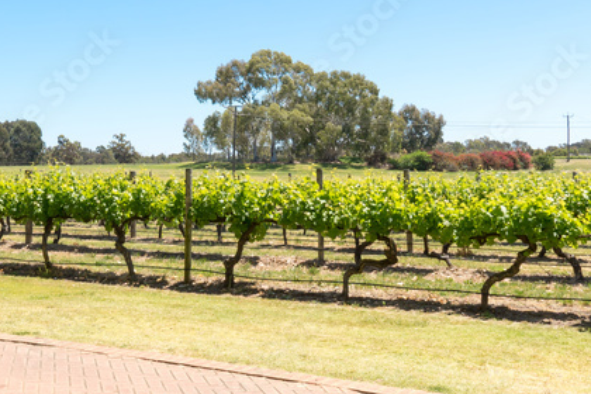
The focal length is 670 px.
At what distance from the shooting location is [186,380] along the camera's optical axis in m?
7.42

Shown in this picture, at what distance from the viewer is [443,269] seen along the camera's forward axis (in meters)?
17.2

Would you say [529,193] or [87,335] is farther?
[529,193]

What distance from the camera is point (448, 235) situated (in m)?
14.1

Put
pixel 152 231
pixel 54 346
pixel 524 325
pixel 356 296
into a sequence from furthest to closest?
pixel 152 231 > pixel 356 296 > pixel 524 325 > pixel 54 346

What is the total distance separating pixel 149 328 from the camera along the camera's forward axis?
33.5 feet

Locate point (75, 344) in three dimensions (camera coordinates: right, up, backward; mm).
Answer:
(-2863, -1884, -8607)

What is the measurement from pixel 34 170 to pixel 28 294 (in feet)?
27.3

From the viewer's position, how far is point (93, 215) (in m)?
16.5

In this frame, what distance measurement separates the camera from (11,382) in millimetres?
6993

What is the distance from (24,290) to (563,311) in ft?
32.5

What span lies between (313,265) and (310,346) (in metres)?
7.65

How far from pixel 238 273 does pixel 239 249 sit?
1217 mm

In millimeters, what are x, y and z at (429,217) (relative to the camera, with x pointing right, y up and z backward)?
(2525, -330, -14358)

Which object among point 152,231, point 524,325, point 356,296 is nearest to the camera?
point 524,325

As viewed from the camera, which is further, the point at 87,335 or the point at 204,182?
the point at 204,182

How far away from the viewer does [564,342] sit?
34.4 feet

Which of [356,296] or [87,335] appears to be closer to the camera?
[87,335]

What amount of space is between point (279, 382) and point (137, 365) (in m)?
1.68

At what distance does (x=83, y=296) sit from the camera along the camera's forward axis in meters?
13.0

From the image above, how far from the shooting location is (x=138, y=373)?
7.59 m

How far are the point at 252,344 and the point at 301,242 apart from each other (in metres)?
15.6

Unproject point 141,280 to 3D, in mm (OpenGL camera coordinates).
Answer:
(-3547, -1876, -15227)
